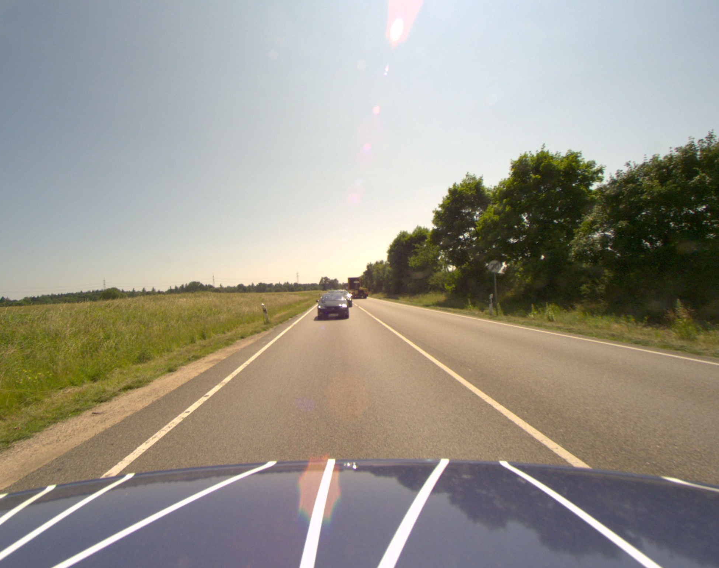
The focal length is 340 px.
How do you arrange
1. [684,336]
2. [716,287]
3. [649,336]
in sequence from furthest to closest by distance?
1. [716,287]
2. [649,336]
3. [684,336]

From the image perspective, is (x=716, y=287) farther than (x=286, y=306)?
No

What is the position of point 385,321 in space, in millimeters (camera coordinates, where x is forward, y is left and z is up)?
(15975, -1151, -1814)

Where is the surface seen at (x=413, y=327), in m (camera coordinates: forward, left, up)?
(13.62, -2.09, -1.76)

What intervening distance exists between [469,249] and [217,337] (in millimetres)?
22466

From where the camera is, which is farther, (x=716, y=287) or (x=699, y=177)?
(x=699, y=177)

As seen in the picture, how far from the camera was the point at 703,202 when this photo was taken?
13.5 meters

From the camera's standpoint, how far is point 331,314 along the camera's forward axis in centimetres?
1739

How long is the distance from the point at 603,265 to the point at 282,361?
15085mm

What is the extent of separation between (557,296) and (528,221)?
5042mm

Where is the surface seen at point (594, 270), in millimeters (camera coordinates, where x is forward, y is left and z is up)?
(18551, -12090, 676)

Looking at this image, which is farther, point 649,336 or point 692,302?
point 692,302

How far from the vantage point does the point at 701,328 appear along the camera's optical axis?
1104cm

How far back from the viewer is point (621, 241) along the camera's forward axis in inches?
573

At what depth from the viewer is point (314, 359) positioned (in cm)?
798

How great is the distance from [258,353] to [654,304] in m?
14.4

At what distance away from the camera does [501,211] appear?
22928mm

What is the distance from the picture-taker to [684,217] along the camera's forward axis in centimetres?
1409

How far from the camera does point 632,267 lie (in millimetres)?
14918

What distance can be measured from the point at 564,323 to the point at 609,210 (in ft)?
19.6

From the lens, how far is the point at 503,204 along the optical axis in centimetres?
2289

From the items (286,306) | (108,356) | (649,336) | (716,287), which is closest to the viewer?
(108,356)

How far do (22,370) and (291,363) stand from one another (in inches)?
232
